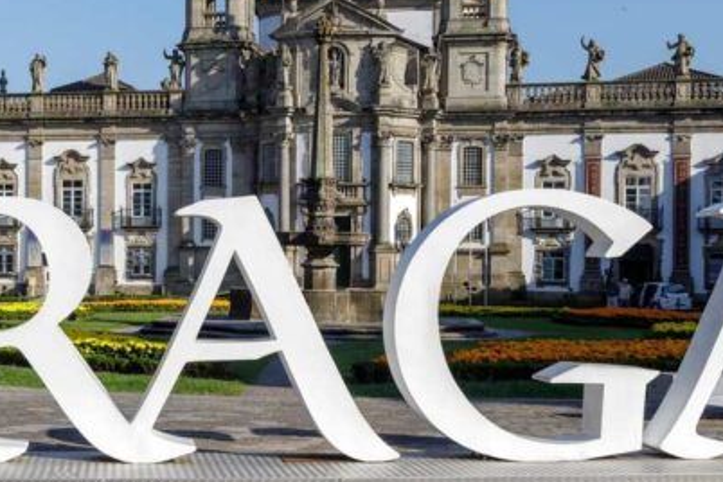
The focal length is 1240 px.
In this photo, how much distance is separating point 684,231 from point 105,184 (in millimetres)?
27153

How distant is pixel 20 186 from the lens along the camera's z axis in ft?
198

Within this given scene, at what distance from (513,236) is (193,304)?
151ft

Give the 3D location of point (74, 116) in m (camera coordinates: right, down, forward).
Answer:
(-14.02, -6.11, 59.88)

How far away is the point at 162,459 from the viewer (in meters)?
10.9

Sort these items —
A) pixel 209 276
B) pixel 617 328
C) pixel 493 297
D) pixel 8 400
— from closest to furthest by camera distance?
pixel 209 276
pixel 8 400
pixel 617 328
pixel 493 297

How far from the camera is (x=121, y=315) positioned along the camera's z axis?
133ft

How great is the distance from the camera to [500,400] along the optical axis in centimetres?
1758

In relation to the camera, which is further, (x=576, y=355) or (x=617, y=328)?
(x=617, y=328)

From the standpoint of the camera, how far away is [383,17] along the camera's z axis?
192 feet

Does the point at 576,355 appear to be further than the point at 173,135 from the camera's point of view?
No

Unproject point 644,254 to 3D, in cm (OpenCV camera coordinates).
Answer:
(1260, 60, 5566)

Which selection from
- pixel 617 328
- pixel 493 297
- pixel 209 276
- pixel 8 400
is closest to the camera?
pixel 209 276

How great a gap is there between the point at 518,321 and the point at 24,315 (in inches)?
627

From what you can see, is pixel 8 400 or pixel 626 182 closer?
pixel 8 400

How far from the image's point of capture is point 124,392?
17.7 metres

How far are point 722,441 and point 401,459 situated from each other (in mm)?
3395

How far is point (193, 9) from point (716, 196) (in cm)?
2589

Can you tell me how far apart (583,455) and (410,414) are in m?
4.71

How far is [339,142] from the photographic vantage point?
5539 centimetres

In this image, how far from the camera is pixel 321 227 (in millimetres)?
32919

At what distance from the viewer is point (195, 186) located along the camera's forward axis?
58.6 metres

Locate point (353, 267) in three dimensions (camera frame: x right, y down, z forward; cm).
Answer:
(-37, 116, 5535)
